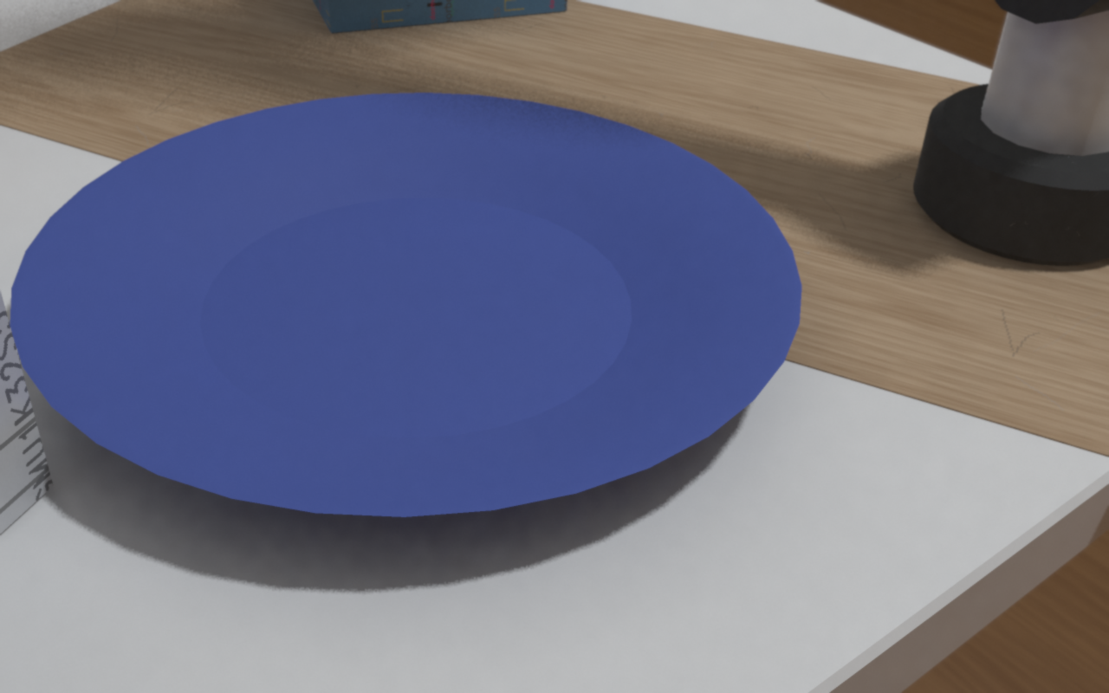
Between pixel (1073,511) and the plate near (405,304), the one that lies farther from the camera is the plate near (405,304).
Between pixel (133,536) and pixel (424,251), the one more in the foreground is pixel (133,536).
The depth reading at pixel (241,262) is 384 mm.
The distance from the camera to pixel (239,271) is 380 mm.
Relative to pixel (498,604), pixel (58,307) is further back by 57 mm.
